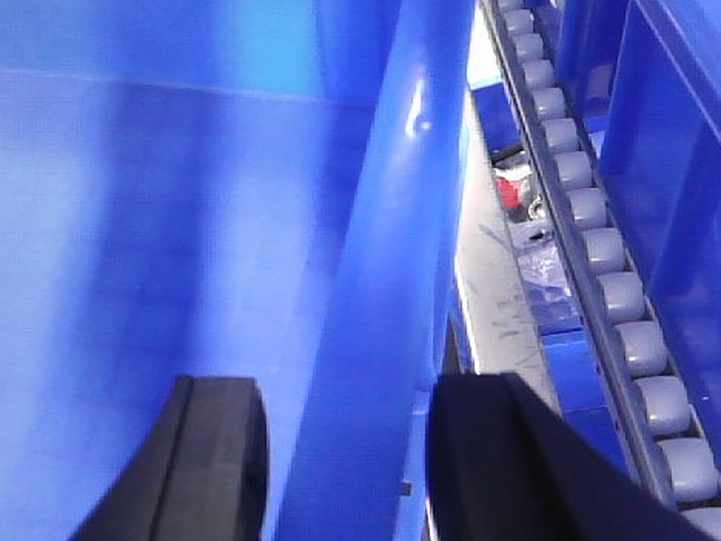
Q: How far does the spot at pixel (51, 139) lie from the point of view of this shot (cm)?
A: Maybe 34.2cm.
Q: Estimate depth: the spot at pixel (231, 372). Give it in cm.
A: Roughly 28.5cm from the viewpoint.
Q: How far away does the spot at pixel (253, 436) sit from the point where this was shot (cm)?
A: Around 9.4cm.
